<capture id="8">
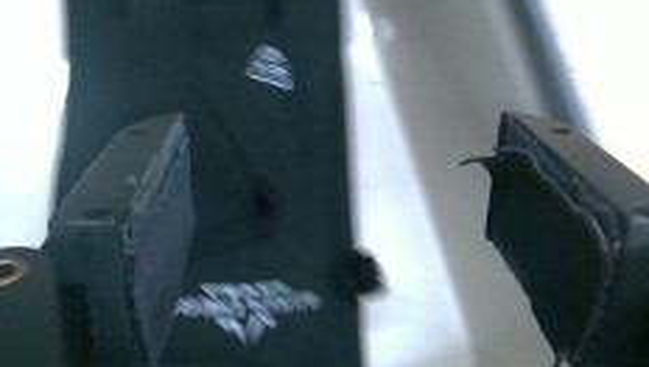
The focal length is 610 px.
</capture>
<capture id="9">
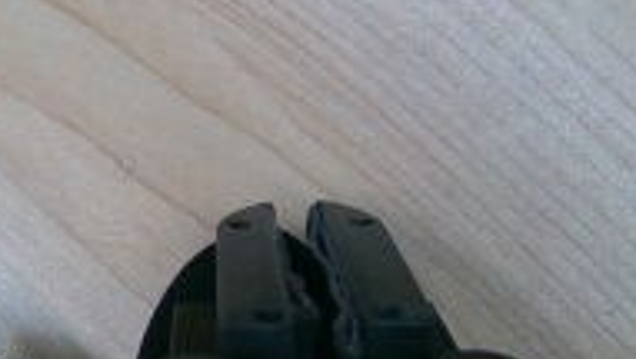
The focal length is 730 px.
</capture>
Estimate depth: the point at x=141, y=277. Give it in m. The point at x=141, y=277 has a depth from the camera of 0.114 metres.
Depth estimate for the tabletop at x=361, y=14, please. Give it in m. The tabletop at x=361, y=14 is at a depth of 0.121 metres.
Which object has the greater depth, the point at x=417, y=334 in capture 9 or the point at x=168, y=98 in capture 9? Out of the point at x=417, y=334 in capture 9 and the point at x=168, y=98 in capture 9, the one further from the camera is the point at x=168, y=98 in capture 9.
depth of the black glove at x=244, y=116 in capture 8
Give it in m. The black glove at x=244, y=116 in capture 8 is at a depth of 0.230 metres.
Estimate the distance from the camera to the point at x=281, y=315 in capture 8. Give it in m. From where the picture was taken, the point at x=281, y=315 in capture 8 is about 0.220 metres away.
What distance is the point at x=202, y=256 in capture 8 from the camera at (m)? Seen from the camera, the point at x=202, y=256 in capture 8 lies at a depth of 0.215 metres.
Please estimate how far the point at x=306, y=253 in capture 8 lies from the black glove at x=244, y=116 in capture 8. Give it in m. distance from the point at x=306, y=253 in capture 8 to the black glove at x=244, y=116 in capture 8 is roughly 0.057 metres
